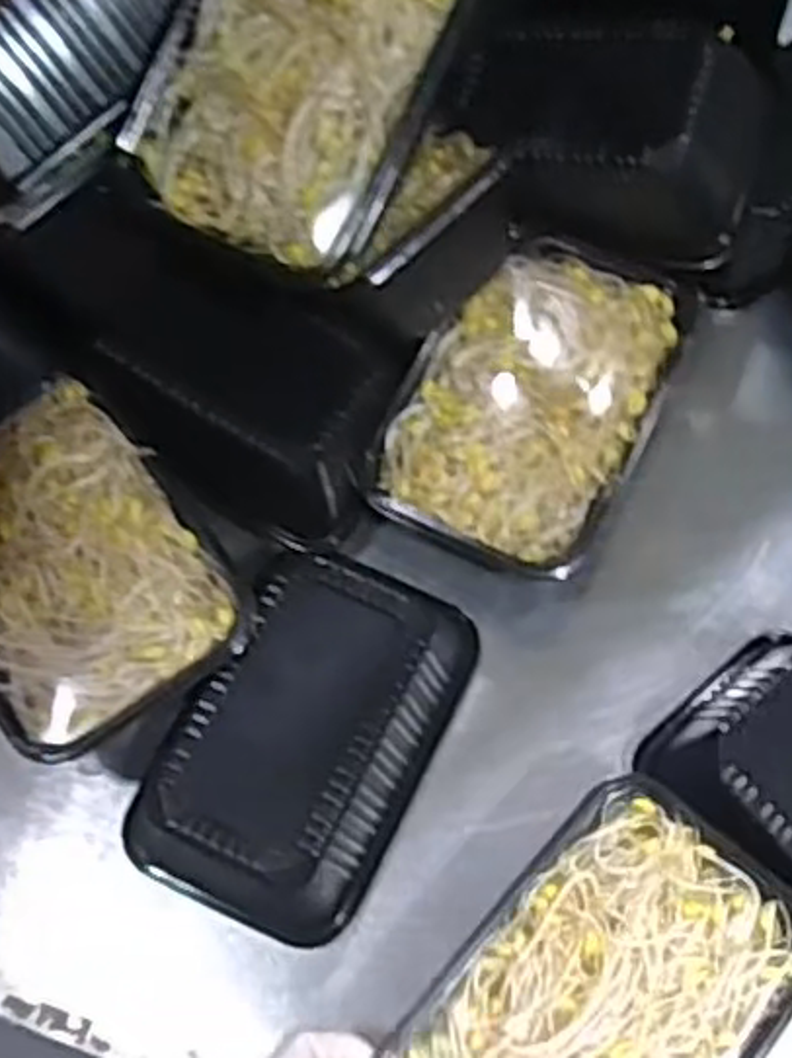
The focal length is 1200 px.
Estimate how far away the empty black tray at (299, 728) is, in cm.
57.6
